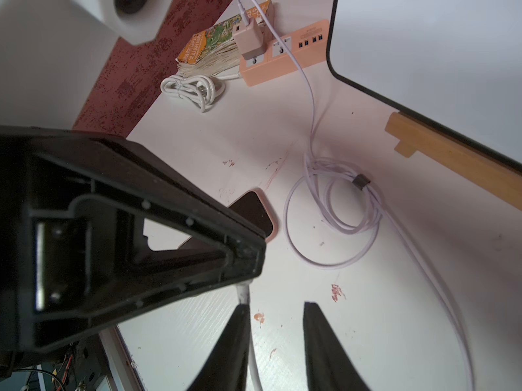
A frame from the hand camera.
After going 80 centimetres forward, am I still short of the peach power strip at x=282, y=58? No.
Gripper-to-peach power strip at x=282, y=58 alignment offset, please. 1.1 centimetres right / 11.0 centimetres up.
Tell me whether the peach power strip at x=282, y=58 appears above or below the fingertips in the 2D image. Above.
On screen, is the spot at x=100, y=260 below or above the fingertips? Above.
